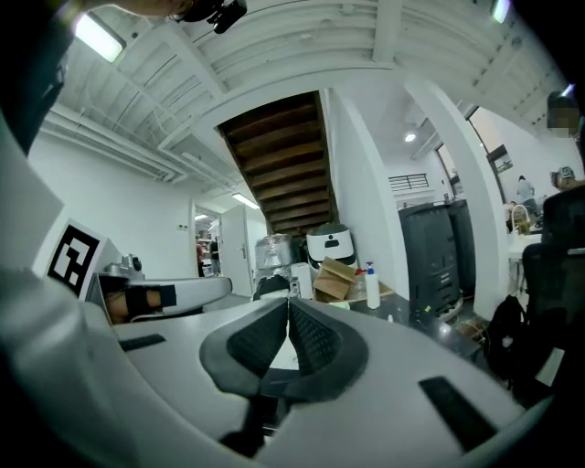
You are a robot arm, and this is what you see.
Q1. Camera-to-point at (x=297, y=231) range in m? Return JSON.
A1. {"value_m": 2.72}

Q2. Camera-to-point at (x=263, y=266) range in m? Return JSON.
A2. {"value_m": 1.74}

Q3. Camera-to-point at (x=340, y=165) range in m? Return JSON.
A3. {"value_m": 1.69}

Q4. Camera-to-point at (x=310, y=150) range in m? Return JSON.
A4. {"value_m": 1.69}

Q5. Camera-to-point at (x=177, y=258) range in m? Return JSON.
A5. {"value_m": 1.92}

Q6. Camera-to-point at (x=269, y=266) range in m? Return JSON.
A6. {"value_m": 1.72}

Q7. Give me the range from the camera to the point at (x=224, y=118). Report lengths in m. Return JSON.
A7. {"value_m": 1.21}

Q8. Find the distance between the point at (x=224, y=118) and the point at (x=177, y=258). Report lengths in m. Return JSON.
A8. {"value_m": 2.20}

